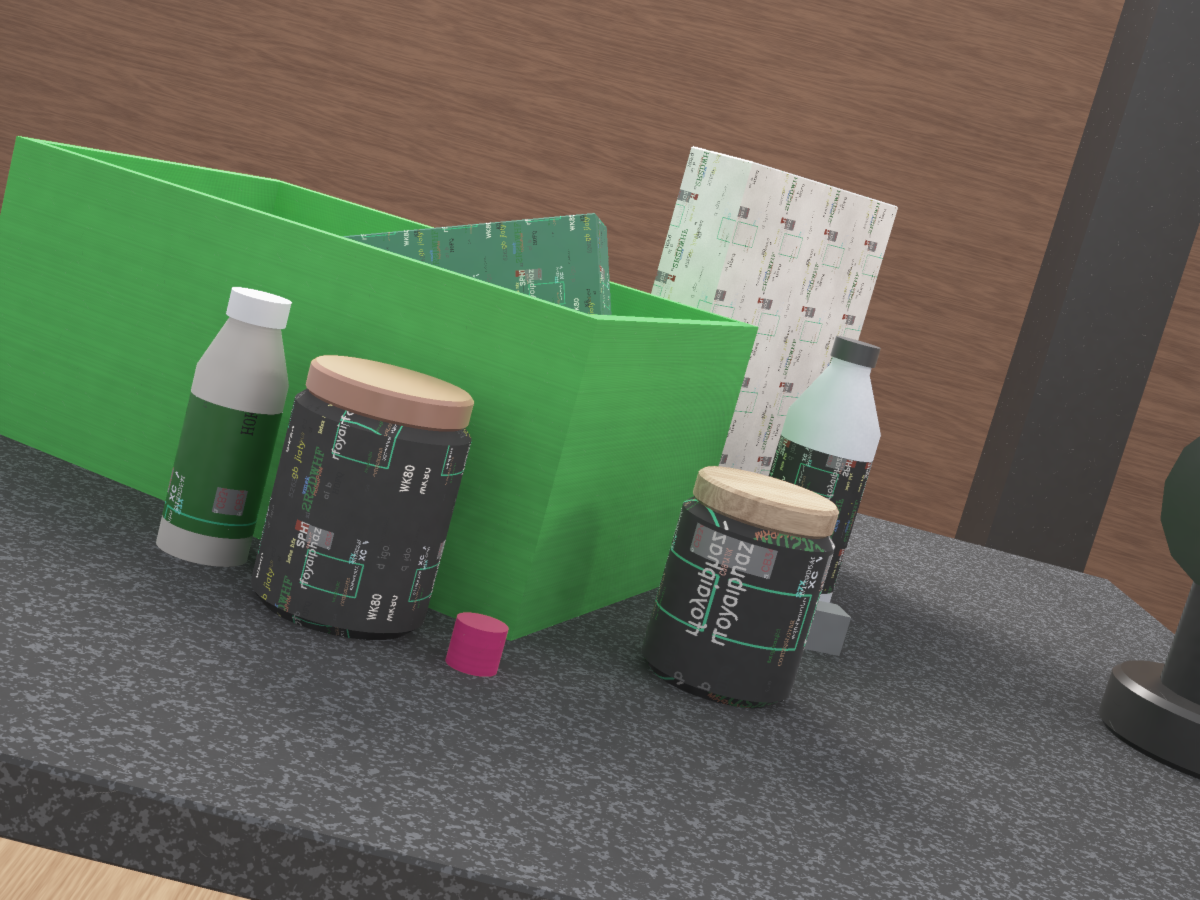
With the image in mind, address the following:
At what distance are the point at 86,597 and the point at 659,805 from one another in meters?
0.27

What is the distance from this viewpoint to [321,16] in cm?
391.1

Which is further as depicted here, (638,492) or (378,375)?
(638,492)

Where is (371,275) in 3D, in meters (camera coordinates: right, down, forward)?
(-0.119, -0.091, 0.852)

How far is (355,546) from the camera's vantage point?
0.75 metres

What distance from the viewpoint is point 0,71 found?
4053 millimetres

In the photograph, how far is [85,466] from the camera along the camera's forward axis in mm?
933

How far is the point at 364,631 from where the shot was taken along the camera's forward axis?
76.4 cm

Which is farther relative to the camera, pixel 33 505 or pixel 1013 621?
pixel 1013 621

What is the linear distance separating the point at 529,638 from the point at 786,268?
0.40 m

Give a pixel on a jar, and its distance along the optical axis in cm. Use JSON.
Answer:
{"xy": [363, 498], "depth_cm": 74.9}

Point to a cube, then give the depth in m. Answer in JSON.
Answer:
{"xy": [828, 629], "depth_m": 0.972}

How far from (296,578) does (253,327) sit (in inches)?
5.23

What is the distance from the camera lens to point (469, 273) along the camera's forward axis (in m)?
0.98

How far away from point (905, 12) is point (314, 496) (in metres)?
3.23

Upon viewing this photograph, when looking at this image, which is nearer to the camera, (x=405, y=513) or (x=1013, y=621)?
(x=405, y=513)

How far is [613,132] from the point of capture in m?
3.84

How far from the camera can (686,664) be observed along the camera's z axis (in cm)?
82.0

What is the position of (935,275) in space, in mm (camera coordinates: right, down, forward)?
(775, -403, 3772)
